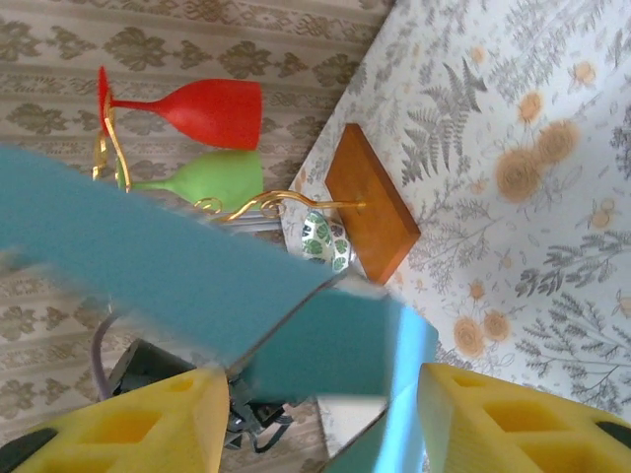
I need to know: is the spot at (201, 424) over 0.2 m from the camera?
no
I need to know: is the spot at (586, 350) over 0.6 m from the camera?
no
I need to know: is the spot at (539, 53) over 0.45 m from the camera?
no
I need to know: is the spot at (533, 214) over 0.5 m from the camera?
no
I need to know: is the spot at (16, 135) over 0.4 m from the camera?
yes
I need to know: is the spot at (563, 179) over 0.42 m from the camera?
no
